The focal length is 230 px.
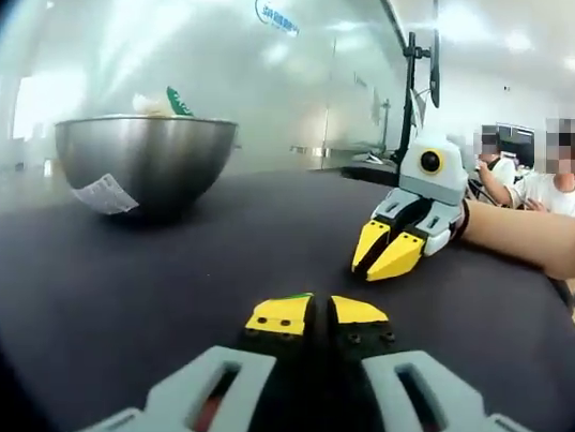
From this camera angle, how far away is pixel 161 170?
0.192m

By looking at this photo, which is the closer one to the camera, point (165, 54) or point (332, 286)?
point (332, 286)

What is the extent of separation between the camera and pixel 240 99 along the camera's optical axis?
54.7cm

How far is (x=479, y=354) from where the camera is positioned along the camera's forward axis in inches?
3.37

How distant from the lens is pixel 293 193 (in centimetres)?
46.8

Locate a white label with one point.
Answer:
(102, 196)

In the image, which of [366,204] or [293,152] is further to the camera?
[293,152]

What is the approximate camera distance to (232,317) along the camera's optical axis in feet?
0.444

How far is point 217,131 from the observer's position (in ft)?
0.752

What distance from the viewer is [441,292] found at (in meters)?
0.160

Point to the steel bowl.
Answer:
[147, 159]

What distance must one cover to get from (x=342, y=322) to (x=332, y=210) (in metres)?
0.303

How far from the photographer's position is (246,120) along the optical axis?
0.589 meters

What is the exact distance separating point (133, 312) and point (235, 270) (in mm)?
96

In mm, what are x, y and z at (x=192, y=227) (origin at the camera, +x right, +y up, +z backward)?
(-119, -15, -264)

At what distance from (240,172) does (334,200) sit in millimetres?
310

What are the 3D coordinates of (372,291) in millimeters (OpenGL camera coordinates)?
(68, -62, -169)

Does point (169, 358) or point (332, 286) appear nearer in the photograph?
point (169, 358)

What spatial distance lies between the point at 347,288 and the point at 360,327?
9.9 centimetres
